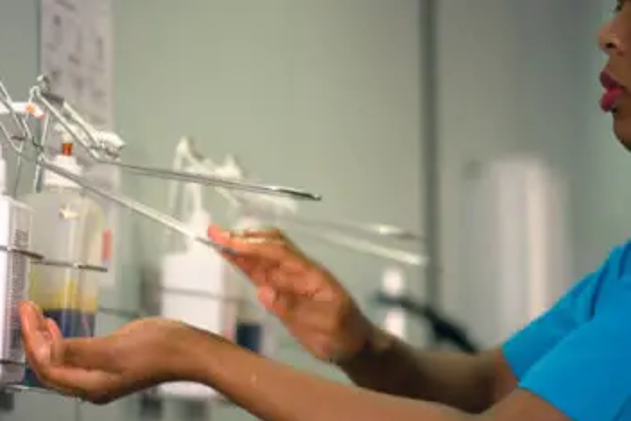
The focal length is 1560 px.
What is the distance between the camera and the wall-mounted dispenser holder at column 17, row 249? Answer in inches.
I'd estimate 48.5 in.
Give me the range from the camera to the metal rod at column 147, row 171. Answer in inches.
I'd say 54.1 in.
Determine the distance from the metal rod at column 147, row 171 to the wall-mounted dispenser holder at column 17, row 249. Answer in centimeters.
Best guess: 18.6 cm.
